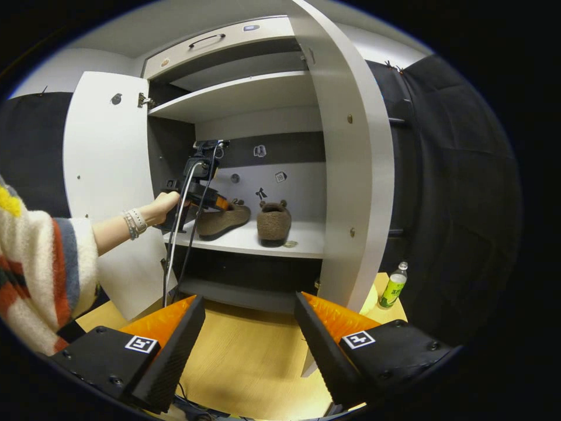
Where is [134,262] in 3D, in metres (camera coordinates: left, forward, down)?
(0.379, 0.361, 0.157)

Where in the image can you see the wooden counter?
(244,362)

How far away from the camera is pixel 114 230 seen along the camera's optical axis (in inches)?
8.91

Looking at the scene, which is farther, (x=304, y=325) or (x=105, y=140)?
(x=105, y=140)

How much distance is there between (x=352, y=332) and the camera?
0.076 m

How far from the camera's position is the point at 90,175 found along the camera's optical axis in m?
0.239

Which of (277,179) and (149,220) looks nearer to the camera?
(149,220)

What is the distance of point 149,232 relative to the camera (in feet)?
1.415

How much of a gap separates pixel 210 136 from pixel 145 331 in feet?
2.441

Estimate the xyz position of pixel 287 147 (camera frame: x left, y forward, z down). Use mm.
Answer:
(-30, 616, -248)

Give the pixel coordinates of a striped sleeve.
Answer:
(28, 264)

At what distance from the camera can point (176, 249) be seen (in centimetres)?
54.2

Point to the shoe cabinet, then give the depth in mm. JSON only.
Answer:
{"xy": [244, 97], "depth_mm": 449}

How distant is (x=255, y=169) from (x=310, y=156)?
0.204m

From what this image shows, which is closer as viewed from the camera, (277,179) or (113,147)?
(113,147)

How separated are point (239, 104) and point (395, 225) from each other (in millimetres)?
1028

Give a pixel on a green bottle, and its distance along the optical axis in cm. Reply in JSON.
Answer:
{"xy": [392, 286], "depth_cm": 47.2}

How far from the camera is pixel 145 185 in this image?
0.419 m

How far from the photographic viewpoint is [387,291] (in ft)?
1.610

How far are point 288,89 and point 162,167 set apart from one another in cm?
47.1

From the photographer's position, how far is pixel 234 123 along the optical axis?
620mm
